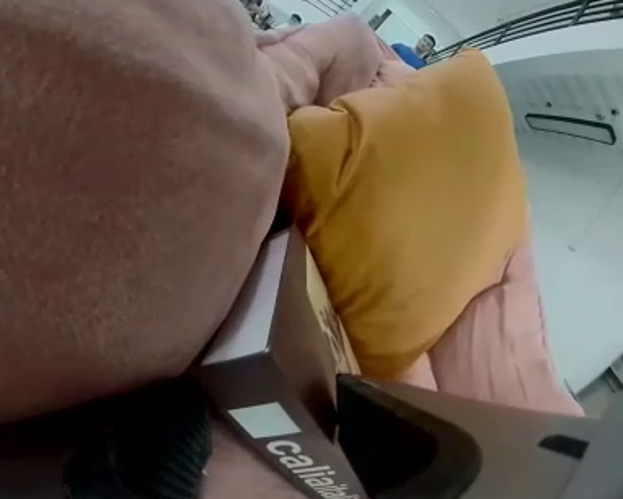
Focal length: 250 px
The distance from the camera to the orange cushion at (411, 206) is 229 millimetres.
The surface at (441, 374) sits 355 millimetres from the camera.
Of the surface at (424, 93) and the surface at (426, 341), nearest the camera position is the surface at (424, 93).
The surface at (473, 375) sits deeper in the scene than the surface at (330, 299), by 65 millimetres.
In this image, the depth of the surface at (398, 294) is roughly 255 millimetres.
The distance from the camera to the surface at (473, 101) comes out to 281 millimetres.
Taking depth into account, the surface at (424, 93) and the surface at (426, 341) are 300 millimetres apart.
